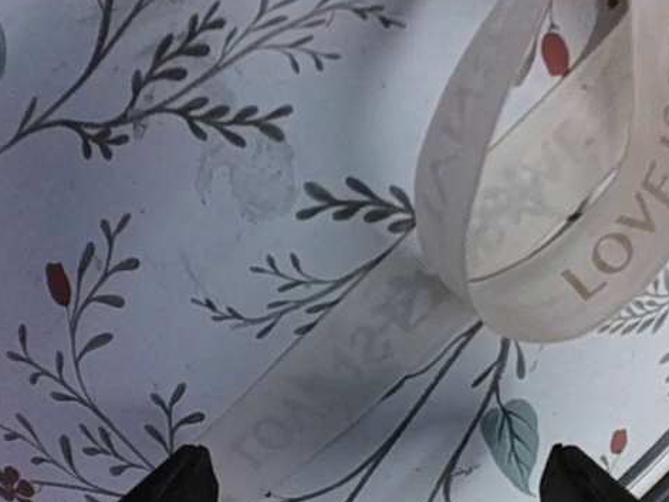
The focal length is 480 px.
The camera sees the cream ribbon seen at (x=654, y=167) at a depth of 8.5 centimeters.
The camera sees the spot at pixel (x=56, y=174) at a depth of 10.6 centimeters.
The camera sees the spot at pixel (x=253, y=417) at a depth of 11.5 centimeters.
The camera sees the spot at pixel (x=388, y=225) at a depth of 10.4 centimeters.
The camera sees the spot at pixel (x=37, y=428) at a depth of 12.1 centimeters.
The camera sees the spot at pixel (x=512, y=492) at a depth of 11.6 centimeters.
